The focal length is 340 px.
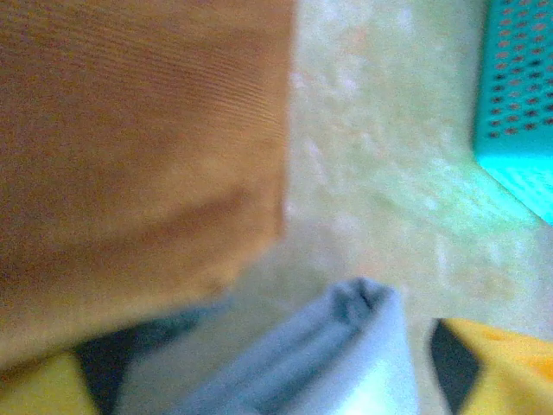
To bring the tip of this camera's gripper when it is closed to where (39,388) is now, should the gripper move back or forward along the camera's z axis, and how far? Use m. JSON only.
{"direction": "back", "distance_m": 0.027}

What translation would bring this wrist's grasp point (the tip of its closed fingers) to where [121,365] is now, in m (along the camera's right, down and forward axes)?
(-0.045, 0.015, 0.001)

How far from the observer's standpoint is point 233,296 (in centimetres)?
14.4

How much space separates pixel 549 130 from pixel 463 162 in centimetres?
6.2

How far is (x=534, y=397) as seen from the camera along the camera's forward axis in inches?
2.53

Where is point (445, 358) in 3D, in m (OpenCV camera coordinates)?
(0.048, 0.043, 0.096)

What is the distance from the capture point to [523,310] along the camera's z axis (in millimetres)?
403

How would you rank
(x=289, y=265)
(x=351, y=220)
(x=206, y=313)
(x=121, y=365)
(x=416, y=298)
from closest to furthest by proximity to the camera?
1. (x=121, y=365)
2. (x=206, y=313)
3. (x=289, y=265)
4. (x=351, y=220)
5. (x=416, y=298)

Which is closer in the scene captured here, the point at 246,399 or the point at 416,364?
the point at 246,399

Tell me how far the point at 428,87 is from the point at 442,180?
71mm

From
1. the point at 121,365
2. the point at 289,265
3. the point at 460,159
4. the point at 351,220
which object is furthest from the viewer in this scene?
the point at 460,159

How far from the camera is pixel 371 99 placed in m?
0.206

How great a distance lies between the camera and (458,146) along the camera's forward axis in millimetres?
283

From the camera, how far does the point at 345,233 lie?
190 millimetres

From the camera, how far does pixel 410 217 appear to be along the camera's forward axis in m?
0.235

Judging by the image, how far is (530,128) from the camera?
257 millimetres

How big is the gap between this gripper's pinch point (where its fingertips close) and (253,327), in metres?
0.060

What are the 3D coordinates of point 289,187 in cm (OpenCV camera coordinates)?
(0.6, -1.0, 16.3)

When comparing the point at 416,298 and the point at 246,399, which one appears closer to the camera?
the point at 246,399

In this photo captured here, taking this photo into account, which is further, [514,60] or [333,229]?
[514,60]

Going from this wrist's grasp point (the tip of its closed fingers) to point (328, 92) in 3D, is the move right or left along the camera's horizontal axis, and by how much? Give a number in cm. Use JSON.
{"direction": "right", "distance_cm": 2.7}

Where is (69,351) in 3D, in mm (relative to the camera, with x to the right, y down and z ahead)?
(-48, 33, 77)

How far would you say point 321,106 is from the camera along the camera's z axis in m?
0.177

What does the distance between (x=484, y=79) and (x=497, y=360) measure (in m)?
0.300

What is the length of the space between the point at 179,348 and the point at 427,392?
0.696 ft

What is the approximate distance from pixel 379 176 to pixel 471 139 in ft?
0.481

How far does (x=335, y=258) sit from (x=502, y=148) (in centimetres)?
19.1
